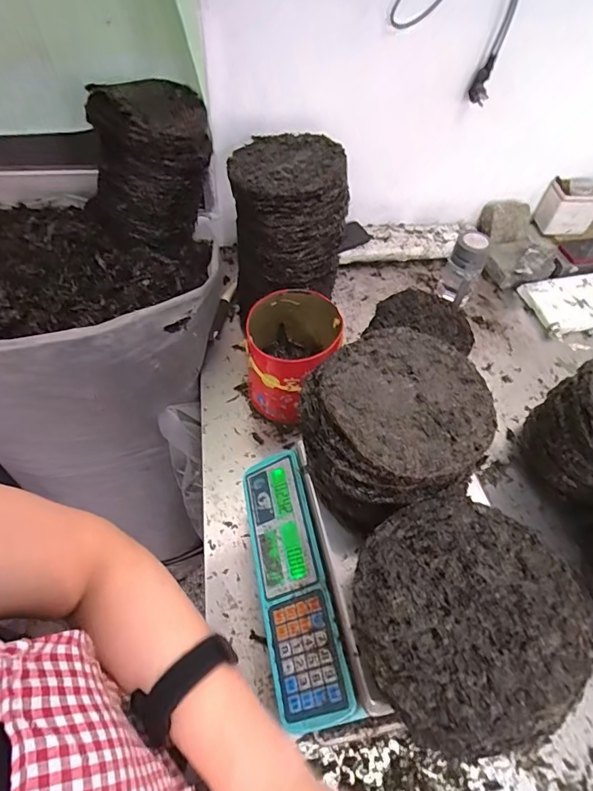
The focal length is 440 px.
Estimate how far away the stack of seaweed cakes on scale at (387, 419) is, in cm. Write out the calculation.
Edges: (310, 471), (486, 382)
Physical size ≈ 24.2 cm
Apparent size = √((486 − 310)² + (471 − 382)²) = 197 px
Depth = focal length × physical size ÷ apparent size = 440 × 24.2 ÷ 197 = 54.1 cm
